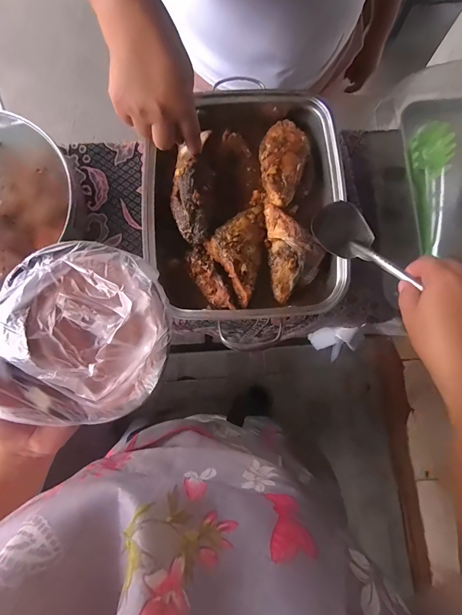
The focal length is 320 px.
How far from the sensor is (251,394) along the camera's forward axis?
1358mm

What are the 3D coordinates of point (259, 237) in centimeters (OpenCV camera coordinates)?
(4.1, -10.1, 46.6)

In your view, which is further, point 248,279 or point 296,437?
point 296,437

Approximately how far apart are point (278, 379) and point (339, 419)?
0.964 feet

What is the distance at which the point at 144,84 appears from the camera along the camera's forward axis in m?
0.298

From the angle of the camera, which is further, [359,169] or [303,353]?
[303,353]

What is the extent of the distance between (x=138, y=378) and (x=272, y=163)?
36.9cm

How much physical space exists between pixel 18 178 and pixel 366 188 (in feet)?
1.750

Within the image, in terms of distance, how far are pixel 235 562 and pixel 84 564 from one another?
65 millimetres

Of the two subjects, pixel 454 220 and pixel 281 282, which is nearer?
pixel 281 282

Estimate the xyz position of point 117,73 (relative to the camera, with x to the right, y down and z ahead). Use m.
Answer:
(-0.107, -0.219, 0.302)

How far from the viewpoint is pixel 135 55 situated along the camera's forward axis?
0.945ft

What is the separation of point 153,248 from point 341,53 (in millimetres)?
507

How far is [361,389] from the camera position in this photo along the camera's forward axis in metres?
1.323

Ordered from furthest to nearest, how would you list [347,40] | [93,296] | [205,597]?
[347,40] → [93,296] → [205,597]

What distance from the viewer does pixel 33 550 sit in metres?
0.133

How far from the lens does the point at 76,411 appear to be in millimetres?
257

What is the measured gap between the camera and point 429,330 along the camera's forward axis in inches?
10.30

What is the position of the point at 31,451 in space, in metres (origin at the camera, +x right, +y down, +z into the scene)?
(-0.168, 0.121, 0.271)

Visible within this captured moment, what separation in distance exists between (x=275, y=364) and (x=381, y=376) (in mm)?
426

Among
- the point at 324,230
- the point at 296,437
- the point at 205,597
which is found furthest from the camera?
the point at 296,437

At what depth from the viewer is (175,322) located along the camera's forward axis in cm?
49.4

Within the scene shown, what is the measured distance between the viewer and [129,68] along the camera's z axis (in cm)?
29.6
